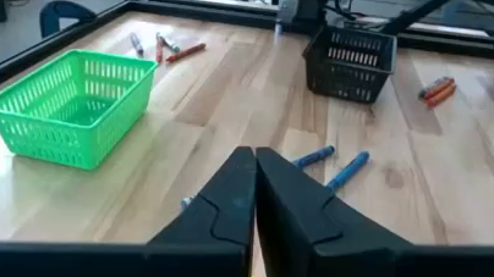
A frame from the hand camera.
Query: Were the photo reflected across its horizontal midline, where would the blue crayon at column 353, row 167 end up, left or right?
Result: Right.
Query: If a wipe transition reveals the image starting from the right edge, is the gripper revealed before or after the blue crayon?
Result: After.
